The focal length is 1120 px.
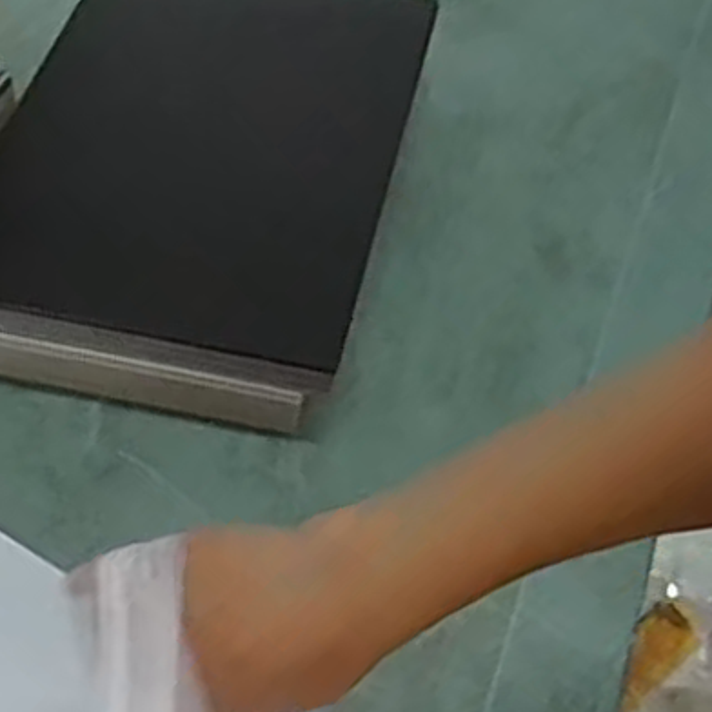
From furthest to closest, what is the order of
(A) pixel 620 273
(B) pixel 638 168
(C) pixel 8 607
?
(B) pixel 638 168 → (A) pixel 620 273 → (C) pixel 8 607

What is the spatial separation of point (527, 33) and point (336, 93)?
7.05 inches

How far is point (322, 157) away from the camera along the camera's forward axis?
84.9 cm

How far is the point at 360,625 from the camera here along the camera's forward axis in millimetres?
361

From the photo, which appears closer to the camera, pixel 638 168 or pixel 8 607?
pixel 8 607

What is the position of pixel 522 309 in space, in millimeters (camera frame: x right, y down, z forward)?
(109, -30, 744)

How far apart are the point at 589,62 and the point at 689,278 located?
0.248 metres

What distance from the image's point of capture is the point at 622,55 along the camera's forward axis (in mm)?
926

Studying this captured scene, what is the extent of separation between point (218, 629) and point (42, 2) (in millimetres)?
764

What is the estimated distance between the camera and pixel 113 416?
2.222ft

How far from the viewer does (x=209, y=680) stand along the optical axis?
361 millimetres

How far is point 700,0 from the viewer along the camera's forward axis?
3.255ft

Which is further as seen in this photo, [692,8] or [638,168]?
[692,8]

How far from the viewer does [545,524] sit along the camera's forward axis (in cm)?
36.0

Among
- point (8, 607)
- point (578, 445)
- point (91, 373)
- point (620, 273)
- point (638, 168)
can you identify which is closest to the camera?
point (578, 445)

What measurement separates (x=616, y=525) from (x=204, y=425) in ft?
1.167

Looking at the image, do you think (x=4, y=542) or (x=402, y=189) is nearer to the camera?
(x=4, y=542)

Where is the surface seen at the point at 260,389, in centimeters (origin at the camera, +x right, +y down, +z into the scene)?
(-5.6, 2.0, 65.9)

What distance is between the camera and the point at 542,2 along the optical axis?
96.5 cm

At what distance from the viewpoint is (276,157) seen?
85.5 cm

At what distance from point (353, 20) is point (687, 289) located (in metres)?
0.334

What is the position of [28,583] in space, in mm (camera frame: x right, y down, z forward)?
(-159, 111, 532)

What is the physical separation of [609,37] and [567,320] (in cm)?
31.7
